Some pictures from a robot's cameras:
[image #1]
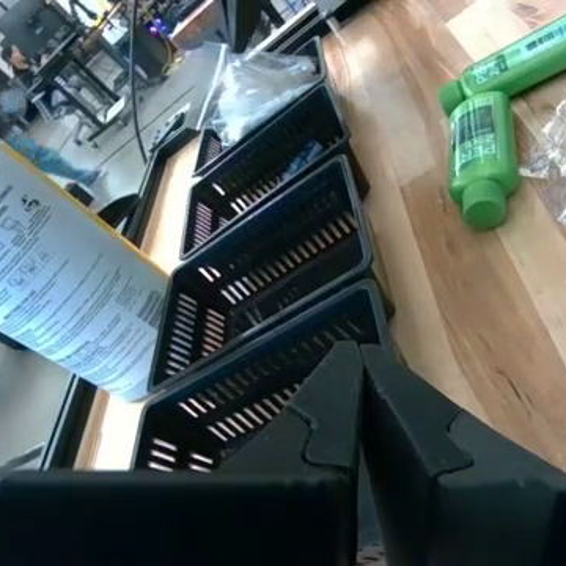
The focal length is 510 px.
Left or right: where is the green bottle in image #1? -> Right.
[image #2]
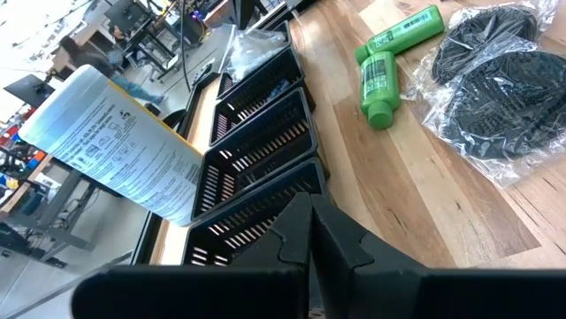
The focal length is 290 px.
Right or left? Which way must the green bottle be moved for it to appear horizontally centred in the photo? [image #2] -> Left.
